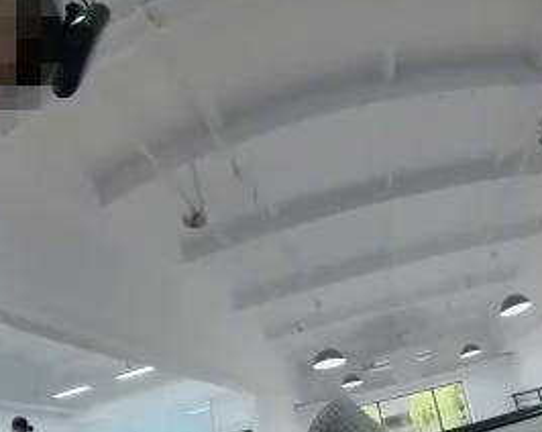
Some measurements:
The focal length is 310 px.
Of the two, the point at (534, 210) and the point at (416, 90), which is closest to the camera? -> the point at (416, 90)
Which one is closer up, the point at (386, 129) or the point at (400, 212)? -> the point at (386, 129)
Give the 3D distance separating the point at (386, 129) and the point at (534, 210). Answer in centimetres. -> approximately 325 cm
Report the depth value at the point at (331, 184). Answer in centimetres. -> approximately 370 cm
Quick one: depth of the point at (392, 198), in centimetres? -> approximately 367 cm
